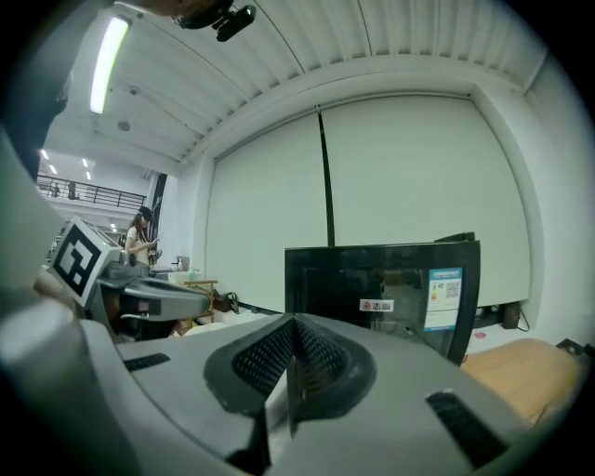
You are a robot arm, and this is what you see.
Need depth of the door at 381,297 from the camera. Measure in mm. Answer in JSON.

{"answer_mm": 206}

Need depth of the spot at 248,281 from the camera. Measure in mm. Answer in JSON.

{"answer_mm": 1389}

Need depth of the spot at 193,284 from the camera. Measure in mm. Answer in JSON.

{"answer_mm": 1082}

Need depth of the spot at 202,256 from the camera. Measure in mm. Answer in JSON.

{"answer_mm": 1710}

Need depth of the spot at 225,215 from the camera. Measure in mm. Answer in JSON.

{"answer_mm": 1610}

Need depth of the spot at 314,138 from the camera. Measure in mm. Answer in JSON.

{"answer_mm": 1170}

